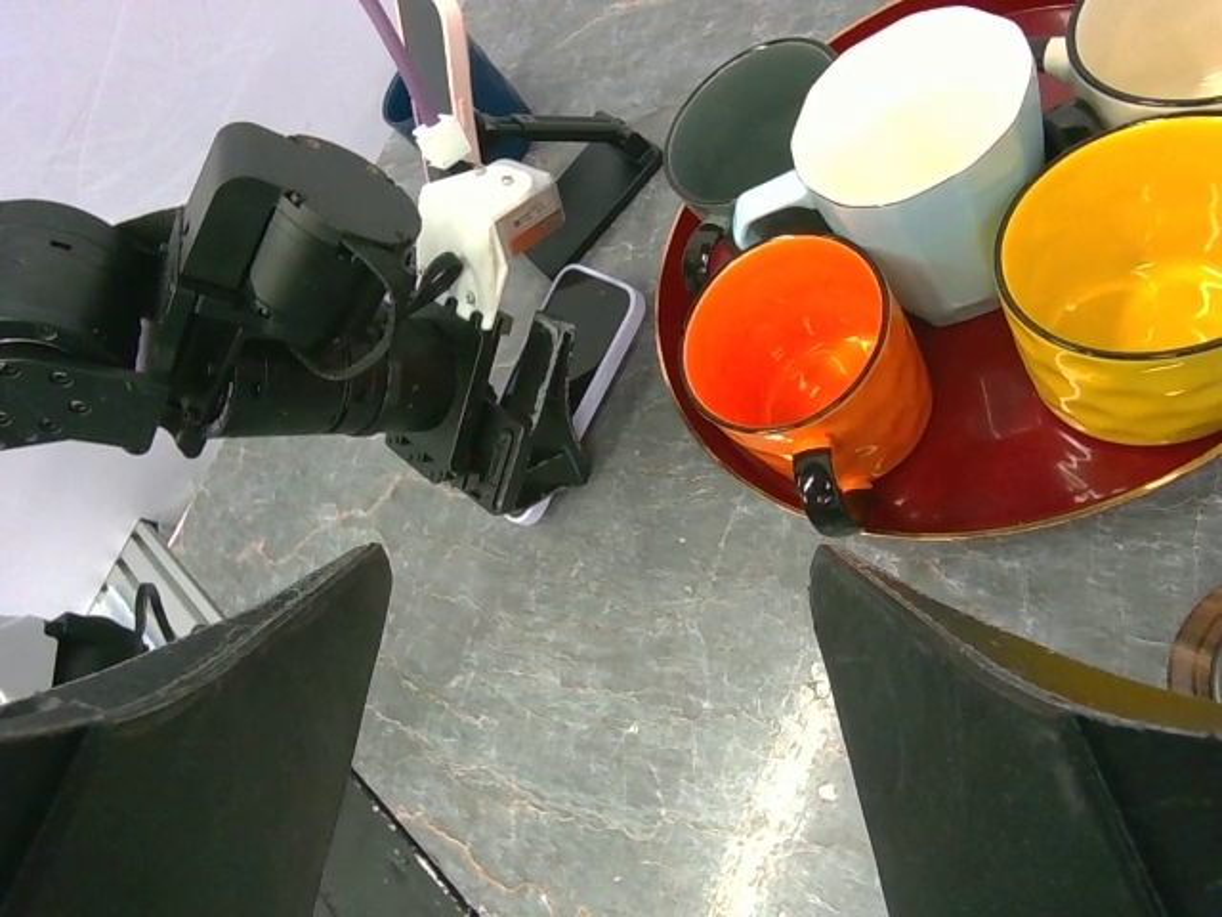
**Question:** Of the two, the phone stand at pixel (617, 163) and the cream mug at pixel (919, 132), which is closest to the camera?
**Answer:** the cream mug

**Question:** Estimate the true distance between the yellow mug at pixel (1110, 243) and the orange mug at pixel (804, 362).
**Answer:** roughly 132 mm

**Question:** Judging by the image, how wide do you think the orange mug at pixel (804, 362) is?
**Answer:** roughly 76 mm

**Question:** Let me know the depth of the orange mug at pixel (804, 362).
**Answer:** roughly 367 mm

